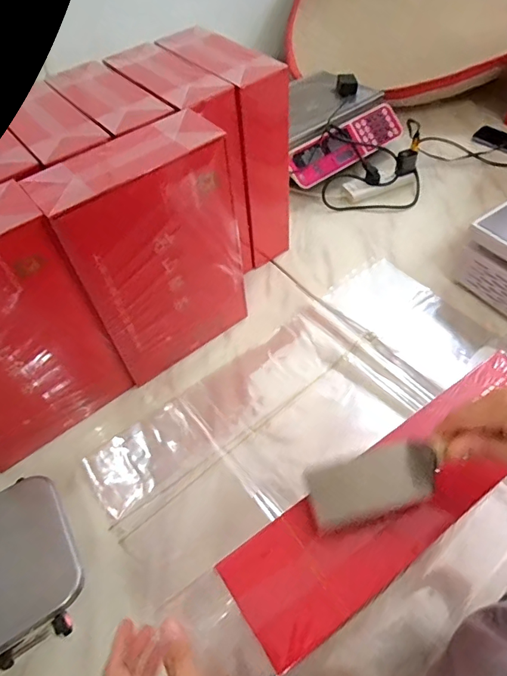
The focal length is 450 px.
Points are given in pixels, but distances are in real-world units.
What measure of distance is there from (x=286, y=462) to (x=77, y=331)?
35.9cm

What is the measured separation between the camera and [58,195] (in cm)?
49.9

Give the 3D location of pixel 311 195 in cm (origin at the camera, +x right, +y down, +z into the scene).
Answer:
(12.9, -31.5, 98.9)

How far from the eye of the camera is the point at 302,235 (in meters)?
0.93

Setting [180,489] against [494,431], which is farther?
[180,489]

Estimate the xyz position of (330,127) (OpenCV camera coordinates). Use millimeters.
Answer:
(174, -476, 1007)

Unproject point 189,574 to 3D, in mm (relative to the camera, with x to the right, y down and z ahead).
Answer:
(-84, 311, 587)

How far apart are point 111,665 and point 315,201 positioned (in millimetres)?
889

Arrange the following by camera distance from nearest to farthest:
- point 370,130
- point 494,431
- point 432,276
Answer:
point 494,431
point 432,276
point 370,130

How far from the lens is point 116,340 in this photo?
2.174 feet

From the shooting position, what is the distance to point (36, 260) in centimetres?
50.1

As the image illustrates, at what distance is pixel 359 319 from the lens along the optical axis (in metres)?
0.79

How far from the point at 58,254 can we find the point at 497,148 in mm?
1074

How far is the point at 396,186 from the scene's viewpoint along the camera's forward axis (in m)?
1.01

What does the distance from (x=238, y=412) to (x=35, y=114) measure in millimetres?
521

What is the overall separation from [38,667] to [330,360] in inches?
22.35

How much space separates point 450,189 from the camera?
3.377 ft

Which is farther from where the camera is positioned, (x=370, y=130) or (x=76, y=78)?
(x=370, y=130)

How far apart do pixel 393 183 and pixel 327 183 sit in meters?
0.15

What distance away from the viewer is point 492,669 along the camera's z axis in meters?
0.34

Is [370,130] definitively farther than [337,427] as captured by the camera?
Yes

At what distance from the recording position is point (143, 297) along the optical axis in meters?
0.63

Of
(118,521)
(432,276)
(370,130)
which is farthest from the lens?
(370,130)
